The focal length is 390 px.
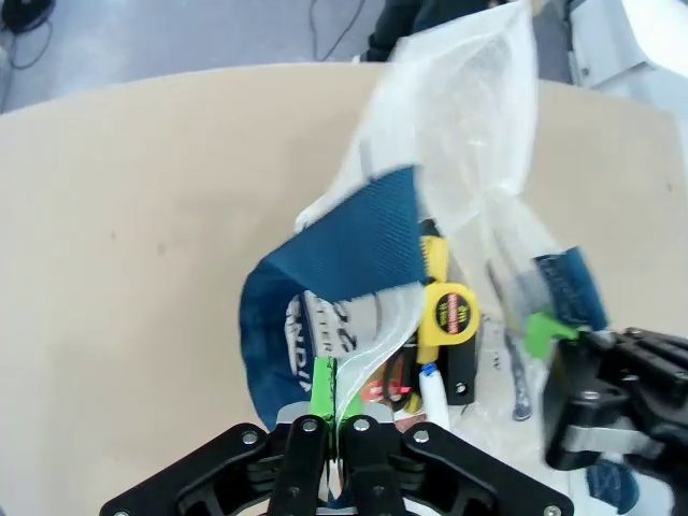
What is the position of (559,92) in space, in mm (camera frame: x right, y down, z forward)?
(337, -261, 480)

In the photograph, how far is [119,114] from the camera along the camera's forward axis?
37.3 centimetres

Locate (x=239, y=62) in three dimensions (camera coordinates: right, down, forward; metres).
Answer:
(-0.350, -0.740, 1.258)

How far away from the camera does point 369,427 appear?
0.105 meters

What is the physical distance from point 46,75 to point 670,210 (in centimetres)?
198.4

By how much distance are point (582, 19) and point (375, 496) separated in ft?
5.670

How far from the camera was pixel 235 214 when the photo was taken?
15.62 inches

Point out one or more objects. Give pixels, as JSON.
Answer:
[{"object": "navy strap", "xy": [344, 241]}, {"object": "yellow tape measure", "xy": [448, 311]}]

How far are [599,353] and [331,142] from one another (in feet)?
1.156

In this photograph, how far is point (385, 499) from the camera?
74 mm

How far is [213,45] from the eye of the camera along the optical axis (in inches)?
49.00

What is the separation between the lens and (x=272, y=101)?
407mm

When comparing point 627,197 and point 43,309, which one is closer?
point 43,309

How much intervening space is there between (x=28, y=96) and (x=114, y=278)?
1.412m

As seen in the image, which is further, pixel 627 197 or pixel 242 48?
pixel 242 48

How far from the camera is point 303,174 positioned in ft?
1.349

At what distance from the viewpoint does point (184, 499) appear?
2.85 inches

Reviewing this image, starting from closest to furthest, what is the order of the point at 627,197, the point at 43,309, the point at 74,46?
1. the point at 43,309
2. the point at 627,197
3. the point at 74,46
